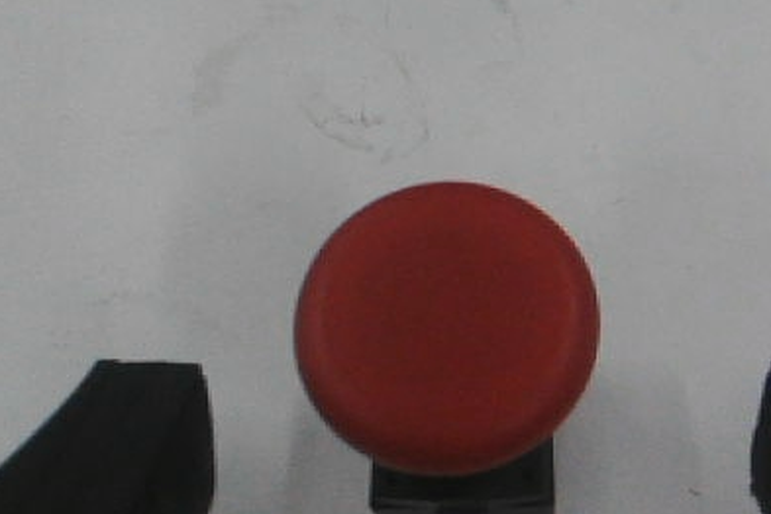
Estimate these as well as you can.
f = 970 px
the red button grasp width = 1.5 inches
